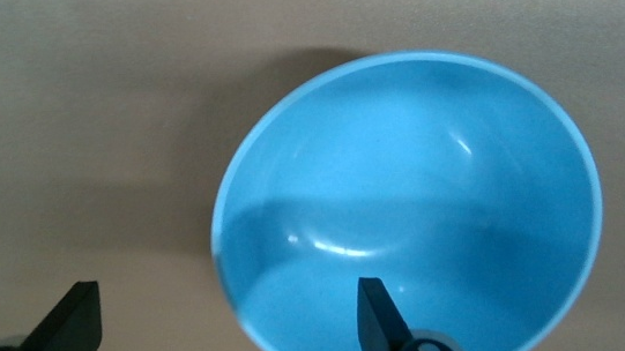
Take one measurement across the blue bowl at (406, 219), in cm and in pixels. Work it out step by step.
Actual size ≈ 13.7 cm
Edge pixels: (211, 247), (599, 185)
Apparent size = √((599 − 211)² + (247 − 185)²) = 393 px
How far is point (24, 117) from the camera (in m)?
0.209
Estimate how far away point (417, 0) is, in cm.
19.0
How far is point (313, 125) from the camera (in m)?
0.195
